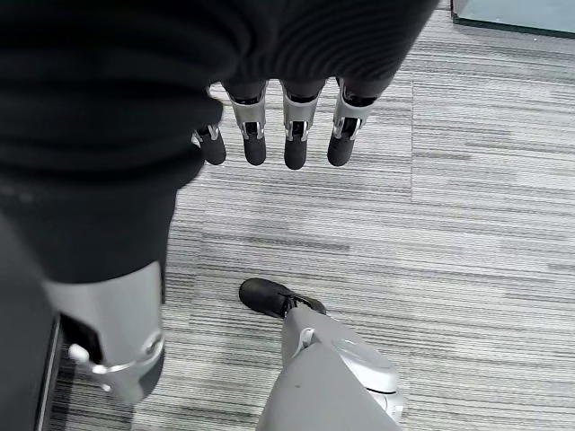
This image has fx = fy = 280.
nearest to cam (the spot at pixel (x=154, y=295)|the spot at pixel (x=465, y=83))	the spot at pixel (x=154, y=295)
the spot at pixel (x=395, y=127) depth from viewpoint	63.9 centimeters
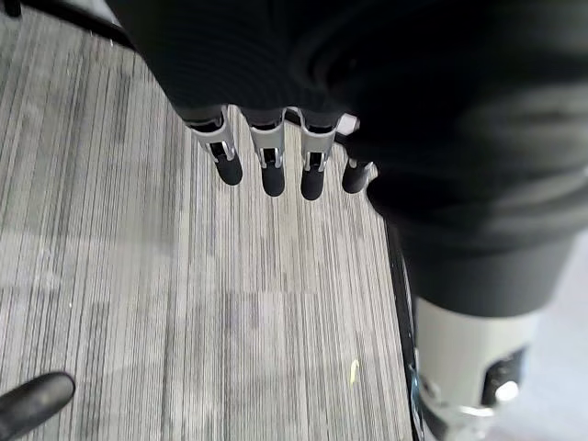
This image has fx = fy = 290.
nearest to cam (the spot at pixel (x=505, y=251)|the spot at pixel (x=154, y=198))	the spot at pixel (x=505, y=251)
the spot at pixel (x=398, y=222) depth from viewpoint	7.7 centimeters
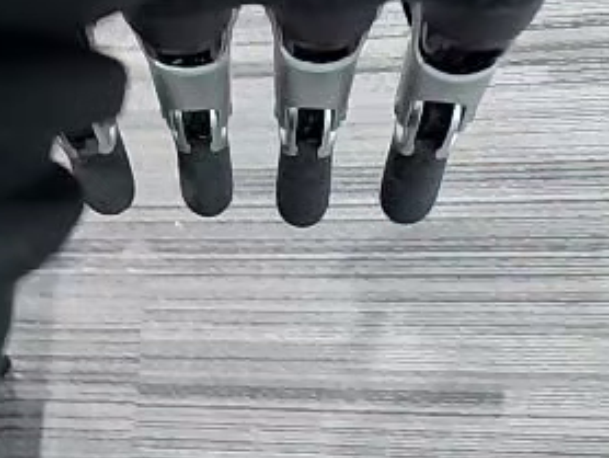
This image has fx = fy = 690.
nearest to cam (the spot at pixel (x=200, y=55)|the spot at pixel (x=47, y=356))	the spot at pixel (x=200, y=55)
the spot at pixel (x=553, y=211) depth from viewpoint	63.5 centimeters
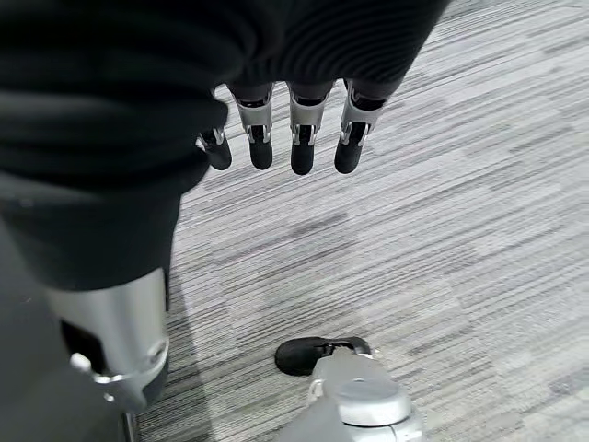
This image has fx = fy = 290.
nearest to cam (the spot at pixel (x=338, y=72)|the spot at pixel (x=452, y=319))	the spot at pixel (x=338, y=72)
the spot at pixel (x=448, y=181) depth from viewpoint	65.2 centimeters
